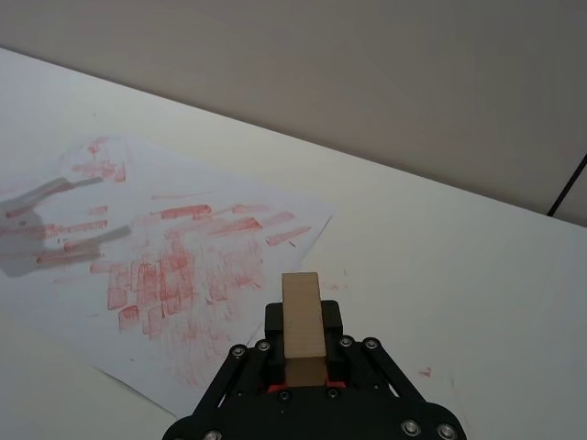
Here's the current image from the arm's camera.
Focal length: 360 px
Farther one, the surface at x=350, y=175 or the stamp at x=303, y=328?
The surface at x=350, y=175 lies farther out.
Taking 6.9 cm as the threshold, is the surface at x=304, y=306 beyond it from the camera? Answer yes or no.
Yes
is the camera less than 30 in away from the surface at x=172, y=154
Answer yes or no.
Yes
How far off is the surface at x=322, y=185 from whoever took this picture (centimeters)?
That's 34.7 cm.
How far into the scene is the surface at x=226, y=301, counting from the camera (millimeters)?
244 mm from the camera.
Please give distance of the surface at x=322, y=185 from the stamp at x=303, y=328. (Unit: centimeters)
21.3 cm
